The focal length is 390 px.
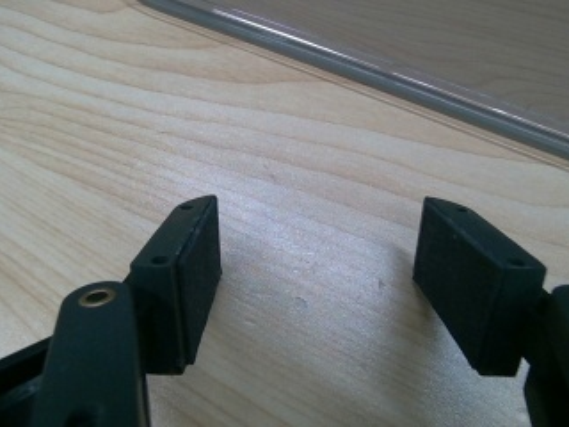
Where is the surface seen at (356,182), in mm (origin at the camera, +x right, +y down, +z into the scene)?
(23, -10, 124)

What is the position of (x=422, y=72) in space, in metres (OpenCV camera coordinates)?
(0.053, -0.055, 0.149)

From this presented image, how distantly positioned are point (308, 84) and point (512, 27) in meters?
0.10

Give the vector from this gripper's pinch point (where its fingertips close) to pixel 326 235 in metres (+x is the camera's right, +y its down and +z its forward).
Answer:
(0.003, 0.000, 0.002)

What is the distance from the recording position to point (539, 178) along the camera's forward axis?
125mm

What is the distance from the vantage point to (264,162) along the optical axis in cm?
12.8

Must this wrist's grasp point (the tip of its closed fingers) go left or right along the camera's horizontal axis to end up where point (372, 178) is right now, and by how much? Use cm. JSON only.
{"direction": "right", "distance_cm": 1.9}

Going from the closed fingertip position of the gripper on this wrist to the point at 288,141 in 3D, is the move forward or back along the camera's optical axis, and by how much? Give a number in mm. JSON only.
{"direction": "forward", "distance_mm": 19}

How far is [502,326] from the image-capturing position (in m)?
0.07

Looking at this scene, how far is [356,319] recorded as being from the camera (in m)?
0.10

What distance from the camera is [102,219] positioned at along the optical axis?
117 mm

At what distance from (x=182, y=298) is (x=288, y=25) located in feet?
0.44

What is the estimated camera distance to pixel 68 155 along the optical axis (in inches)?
5.07

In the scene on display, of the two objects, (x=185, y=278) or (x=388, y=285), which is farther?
(x=388, y=285)

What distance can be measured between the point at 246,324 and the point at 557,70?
0.15m

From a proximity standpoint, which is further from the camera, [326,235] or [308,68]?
[308,68]

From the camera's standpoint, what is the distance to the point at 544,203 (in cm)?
12.1

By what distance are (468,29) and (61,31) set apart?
171 mm

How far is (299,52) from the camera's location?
15.3cm

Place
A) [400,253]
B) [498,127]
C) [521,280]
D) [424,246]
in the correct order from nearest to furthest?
[521,280]
[424,246]
[400,253]
[498,127]

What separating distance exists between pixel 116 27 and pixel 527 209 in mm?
170

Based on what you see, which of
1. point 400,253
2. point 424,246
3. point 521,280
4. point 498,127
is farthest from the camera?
point 498,127

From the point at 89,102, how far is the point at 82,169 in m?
0.03

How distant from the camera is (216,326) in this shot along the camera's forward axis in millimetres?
102

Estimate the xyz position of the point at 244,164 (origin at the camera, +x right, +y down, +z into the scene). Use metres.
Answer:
(-0.013, -0.016, 0.127)

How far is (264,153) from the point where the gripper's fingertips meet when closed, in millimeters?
35

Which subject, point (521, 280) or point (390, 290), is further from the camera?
point (390, 290)
